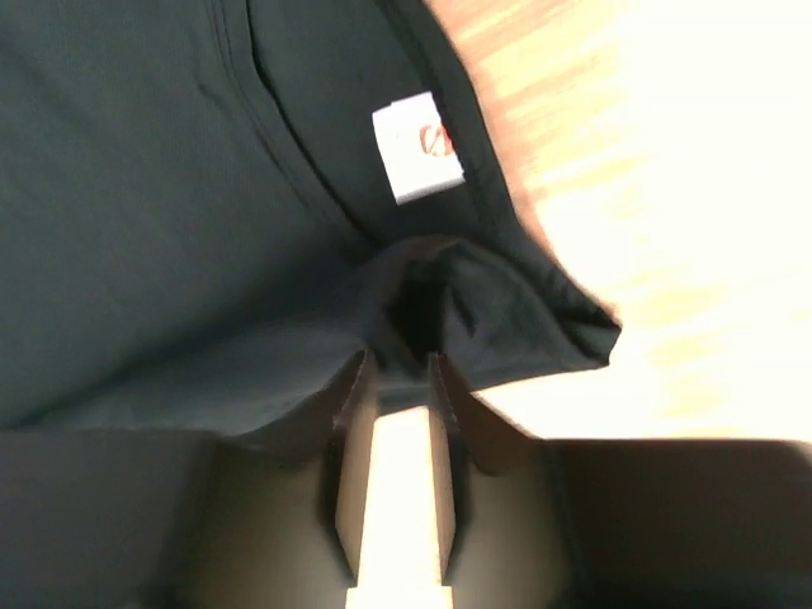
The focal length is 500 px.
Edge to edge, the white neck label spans 0.025 m.
